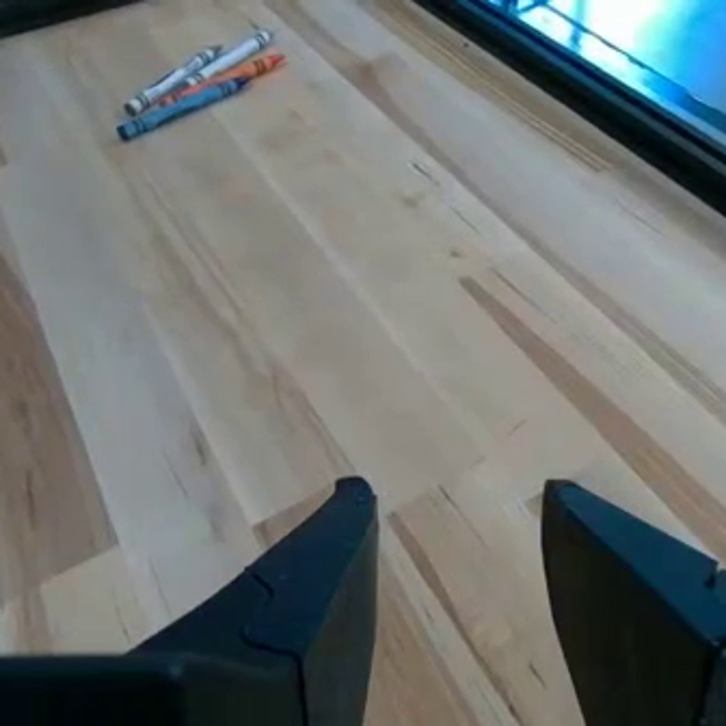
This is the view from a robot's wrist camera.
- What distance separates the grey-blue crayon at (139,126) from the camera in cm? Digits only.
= 42.0
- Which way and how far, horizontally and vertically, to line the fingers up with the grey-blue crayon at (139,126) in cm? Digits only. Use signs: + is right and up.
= [-17.2, 5.6]
